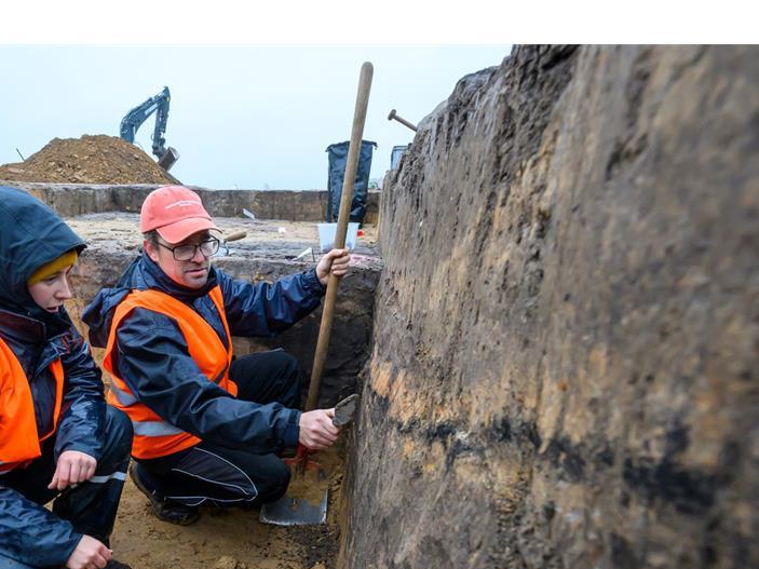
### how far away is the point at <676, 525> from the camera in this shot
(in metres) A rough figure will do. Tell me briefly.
Looks like 0.76m.

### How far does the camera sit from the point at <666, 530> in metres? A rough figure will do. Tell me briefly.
Depth: 0.77m.

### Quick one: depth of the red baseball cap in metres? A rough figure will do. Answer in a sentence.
That's 1.94m.

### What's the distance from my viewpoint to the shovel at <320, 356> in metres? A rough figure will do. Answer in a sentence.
It's roughly 2.24m from the lens.

